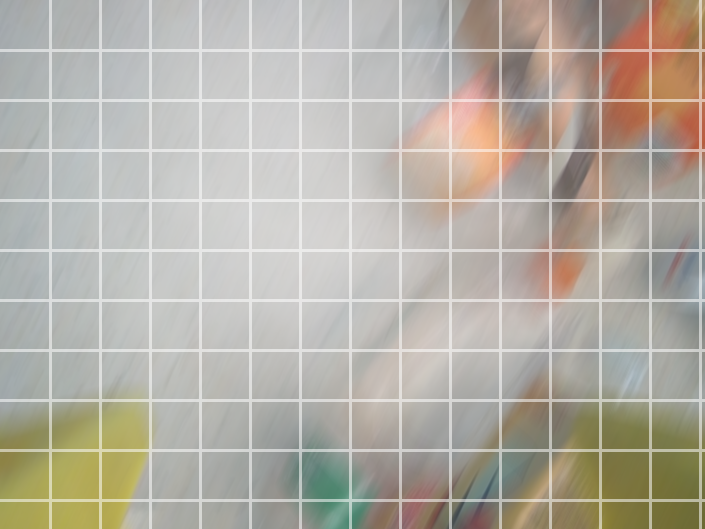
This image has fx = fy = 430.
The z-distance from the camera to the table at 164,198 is 20.9 centimetres.
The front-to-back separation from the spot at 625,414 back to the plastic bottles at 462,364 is 9.1 centimetres.
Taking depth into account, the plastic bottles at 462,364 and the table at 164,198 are 15.8 centimetres apart.
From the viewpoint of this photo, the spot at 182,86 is 22.0 centimetres away.
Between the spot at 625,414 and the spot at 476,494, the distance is 10.3 centimetres.
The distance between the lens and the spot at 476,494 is 16.5 centimetres.
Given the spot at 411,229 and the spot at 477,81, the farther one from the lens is the spot at 411,229.
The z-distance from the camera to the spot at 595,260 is 23.2 centimetres.
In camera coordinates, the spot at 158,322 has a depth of 20.0 centimetres.
